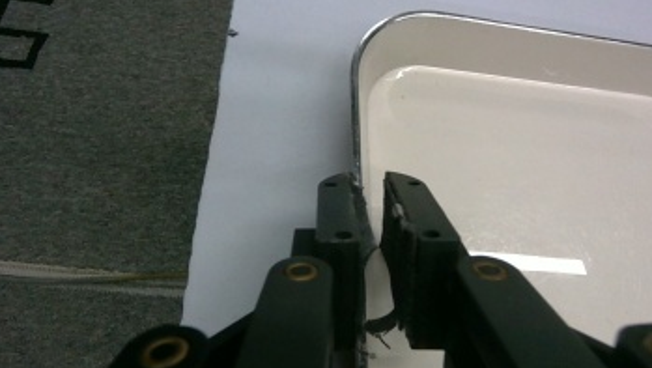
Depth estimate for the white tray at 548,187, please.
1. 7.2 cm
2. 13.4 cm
2
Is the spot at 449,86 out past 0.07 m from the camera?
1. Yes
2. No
1
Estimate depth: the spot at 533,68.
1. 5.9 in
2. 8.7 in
1
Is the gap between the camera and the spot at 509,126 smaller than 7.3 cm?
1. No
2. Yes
1
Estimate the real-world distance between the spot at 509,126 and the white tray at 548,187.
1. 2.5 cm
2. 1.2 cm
1
